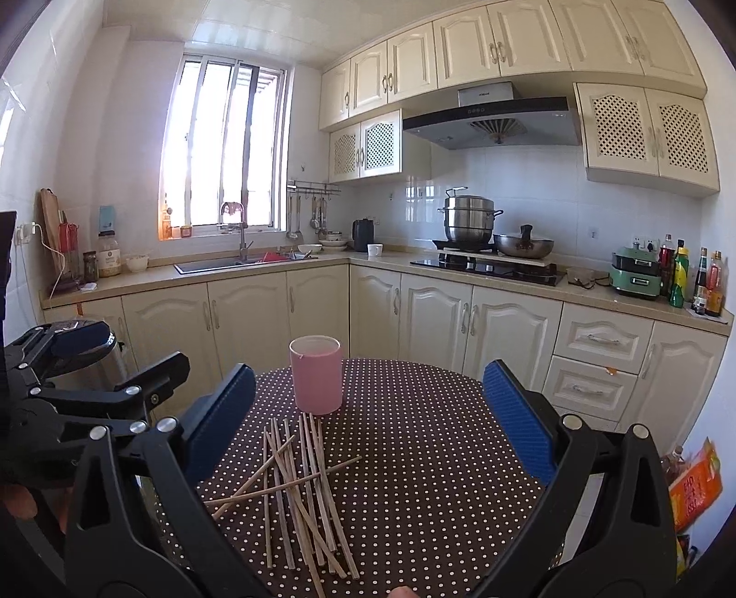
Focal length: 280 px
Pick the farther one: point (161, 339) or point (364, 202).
Point (364, 202)
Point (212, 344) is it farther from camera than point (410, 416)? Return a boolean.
True
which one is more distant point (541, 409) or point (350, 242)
Point (350, 242)
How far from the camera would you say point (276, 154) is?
196.1 cm
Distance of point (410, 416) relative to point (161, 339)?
114.7 cm
